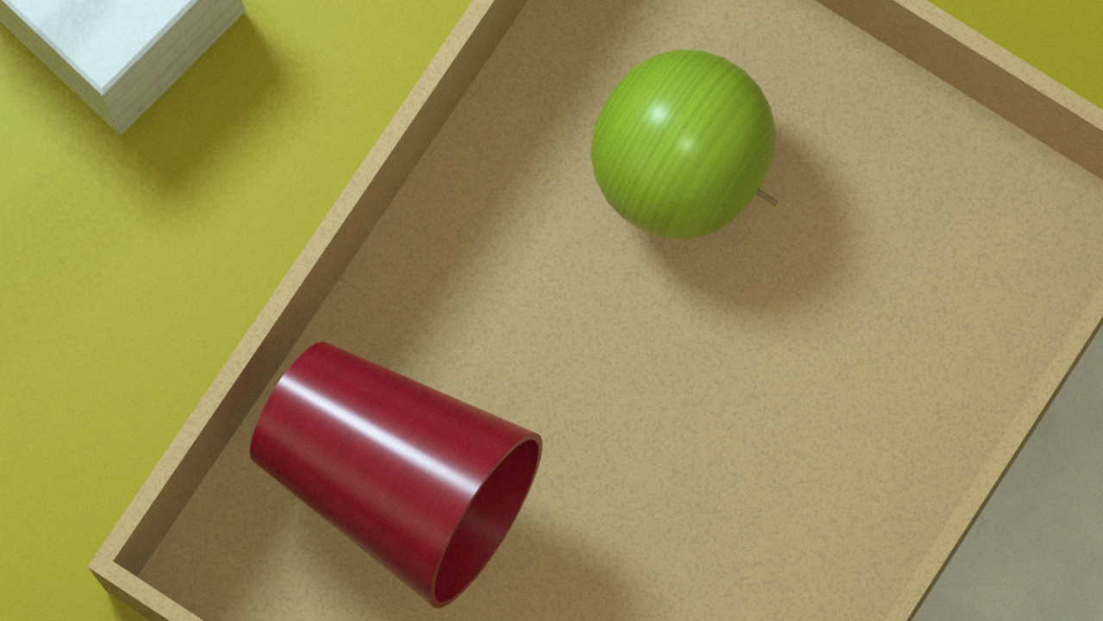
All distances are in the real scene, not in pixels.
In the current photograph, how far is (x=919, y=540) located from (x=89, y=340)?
1.232 ft

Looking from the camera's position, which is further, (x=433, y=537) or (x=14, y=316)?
(x=14, y=316)

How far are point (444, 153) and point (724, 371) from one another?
15.8 centimetres

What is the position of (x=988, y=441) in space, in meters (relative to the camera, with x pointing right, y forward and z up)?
(0.191, 2.028, -0.057)

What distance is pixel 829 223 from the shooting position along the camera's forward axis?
6.721ft

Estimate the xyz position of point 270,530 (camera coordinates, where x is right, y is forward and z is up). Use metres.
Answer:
(-0.123, 2.025, -0.096)

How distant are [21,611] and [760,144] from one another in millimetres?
381

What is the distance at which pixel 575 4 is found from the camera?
81.52 inches

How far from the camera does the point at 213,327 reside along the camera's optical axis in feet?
6.719

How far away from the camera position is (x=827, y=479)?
2.025 meters

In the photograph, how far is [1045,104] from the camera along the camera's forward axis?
1998mm

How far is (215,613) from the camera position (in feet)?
6.620

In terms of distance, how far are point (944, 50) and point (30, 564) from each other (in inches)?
18.00

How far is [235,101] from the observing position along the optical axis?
2.069 m

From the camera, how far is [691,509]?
6.639 ft

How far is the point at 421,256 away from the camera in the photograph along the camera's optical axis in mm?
2048

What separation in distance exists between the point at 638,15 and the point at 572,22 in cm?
2.9

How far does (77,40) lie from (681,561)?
345 mm

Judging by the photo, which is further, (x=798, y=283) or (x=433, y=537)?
(x=798, y=283)

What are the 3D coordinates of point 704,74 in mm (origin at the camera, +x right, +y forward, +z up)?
(65, 1986, 101)
